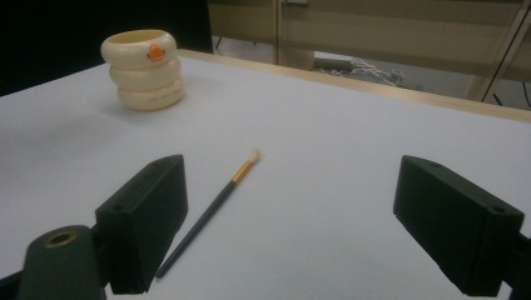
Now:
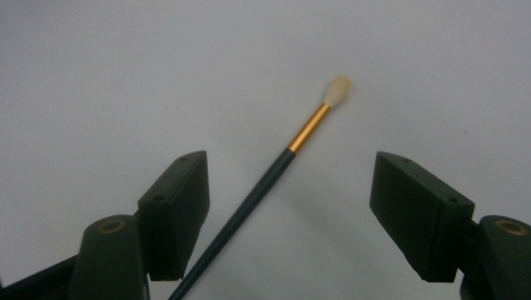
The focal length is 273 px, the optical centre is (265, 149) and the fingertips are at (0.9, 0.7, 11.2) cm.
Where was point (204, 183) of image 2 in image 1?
[181, 187]
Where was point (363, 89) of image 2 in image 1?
[269, 155]
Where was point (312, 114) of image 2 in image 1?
[243, 165]
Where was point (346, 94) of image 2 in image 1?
[258, 157]
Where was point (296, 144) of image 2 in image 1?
[235, 178]
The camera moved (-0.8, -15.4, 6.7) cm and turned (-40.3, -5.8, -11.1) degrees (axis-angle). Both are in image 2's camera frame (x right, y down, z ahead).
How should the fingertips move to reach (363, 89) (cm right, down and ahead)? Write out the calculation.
In image 1: (269, 155)
Lens distortion: small
With the camera's turn undone = (269, 155) rotated by (40.3, 5.8, 11.1) degrees = (325, -67)
Disparity in y = -67 − 89 = -156 px
Pixels from centre = -67 − 149 = -216 px
Depth = (focal length × move down − pixels from centre × move ahead) ÷ disparity = (273 × (-15.4) − (-216) × 6.7) ÷ (-156) = (-4204.2 − (-1447.2)) ÷ (-156) = -2757 ÷ (-156) = 17.7 cm
Right of the camera = (x − centre x) × depth ÷ focal length = (363 − 265) × 17.7 ÷ 273 = 6.4 cm
Down from the camera = (y − centre y) × depth ÷ focal length = (89 − 149) × 17.7 ÷ 273 = -3.9 cm
From the fingertips = (right, down, depth) − fingertips = (6.4, -3.9, 17.7) − (0.9, 0.7, 11.2) = (5.5, -4.6, 6.5) cm
Between the fingers? no
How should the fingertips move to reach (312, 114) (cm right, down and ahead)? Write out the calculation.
In image 1: (243, 165)
Lens distortion: small
With the camera's turn undone = (243, 165) rotated by (40.3, 5.8, 11.1) degrees = (289, -58)
Disparity in y = -58 − 114 = -172 px
Pixels from centre = -58 − 149 = -207 px
Depth = (focal length × move down − pixels from centre × move ahead) ÷ disparity = (273 × (-15.4) − (-207) × 6.7) ÷ (-172) = (-4204.2 − (-1386.9)) ÷ (-172) = -2817.3 ÷ (-172) = 16.4 cm
Right of the camera = (x − centre x) × depth ÷ focal length = (312 − 265) × 16.4 ÷ 273 = 2.8 cm
Down from the camera = (y − centre y) × depth ÷ focal length = (114 − 149) × 16.4 ÷ 273 = -2.1 cm
From the fingertips = (right, down, depth) − fingertips = (2.8, -2.1, 16.4) − (0.9, 0.7, 11.2) = (1.9, -2.8, 5.2) cm
Between the fingers? no
